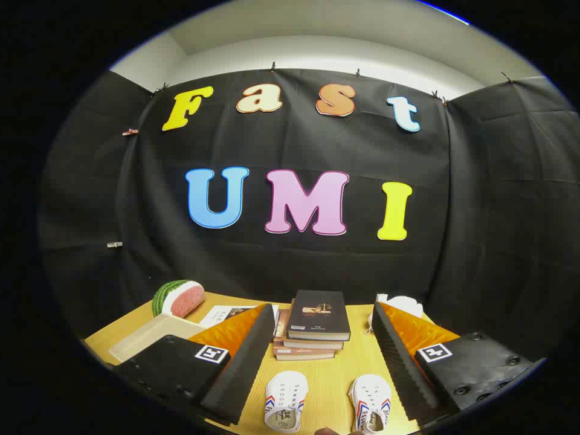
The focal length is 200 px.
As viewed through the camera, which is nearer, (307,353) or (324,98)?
(307,353)

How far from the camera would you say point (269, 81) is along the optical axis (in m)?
0.905

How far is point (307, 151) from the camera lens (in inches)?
35.53

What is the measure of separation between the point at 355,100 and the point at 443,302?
1444mm

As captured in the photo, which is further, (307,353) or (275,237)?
(275,237)

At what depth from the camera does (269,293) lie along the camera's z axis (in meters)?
0.939

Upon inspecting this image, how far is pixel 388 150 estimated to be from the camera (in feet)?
2.875

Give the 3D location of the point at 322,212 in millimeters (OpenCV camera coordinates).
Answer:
(149, -28, 909)

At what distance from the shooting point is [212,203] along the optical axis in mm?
942

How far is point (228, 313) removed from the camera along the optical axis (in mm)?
620

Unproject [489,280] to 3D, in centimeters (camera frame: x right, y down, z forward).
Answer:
(97.3, 36.2, 55.2)

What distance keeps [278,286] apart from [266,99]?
3.730 feet

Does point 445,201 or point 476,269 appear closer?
point 476,269

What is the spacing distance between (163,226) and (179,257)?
0.216 meters

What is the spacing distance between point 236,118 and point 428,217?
1207mm

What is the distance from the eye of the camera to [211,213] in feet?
3.103

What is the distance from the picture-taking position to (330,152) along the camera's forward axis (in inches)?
35.28

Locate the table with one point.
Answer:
(330,386)
